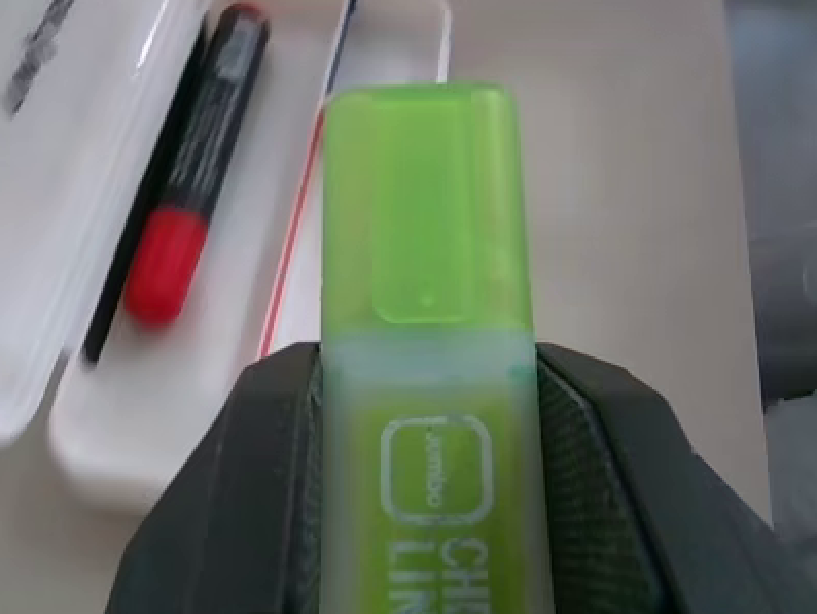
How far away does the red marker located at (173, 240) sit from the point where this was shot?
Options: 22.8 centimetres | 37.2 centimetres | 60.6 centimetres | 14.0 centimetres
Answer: 22.8 centimetres
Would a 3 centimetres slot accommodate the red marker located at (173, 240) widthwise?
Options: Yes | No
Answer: Yes
